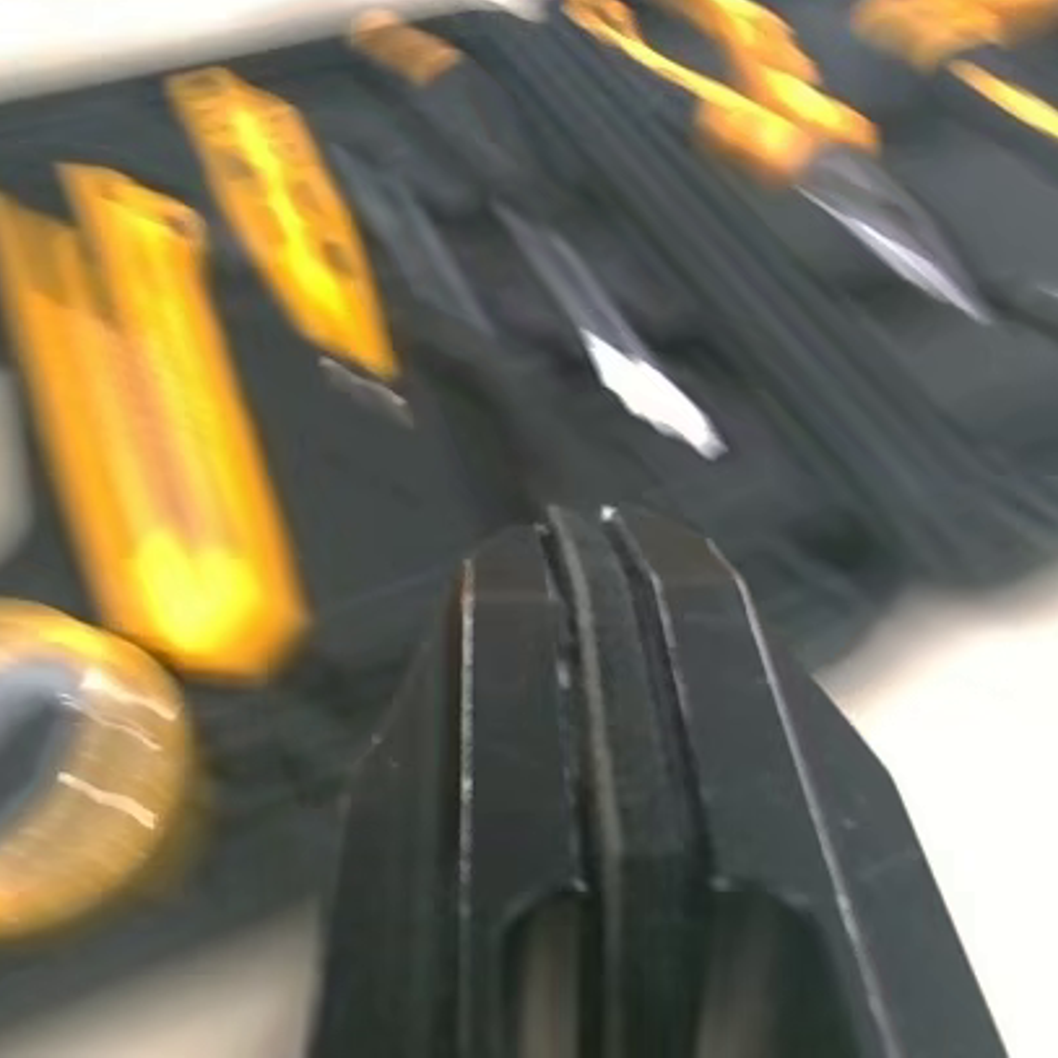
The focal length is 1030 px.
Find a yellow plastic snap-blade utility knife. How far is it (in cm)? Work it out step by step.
Location: (144, 422)
Opposite edges: (48, 452), (240, 399)
Size in the image = sqrt((240 - 48)^2 + (452 - 399)^2) = 199 px
Real size ≈ 3.7 cm
Distance from the camera = focal length * real size / size in the image = 1030 * 3.7 / 199 = 19.2 cm
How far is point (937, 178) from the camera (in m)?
0.242
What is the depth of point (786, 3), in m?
0.299
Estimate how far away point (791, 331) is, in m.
0.207
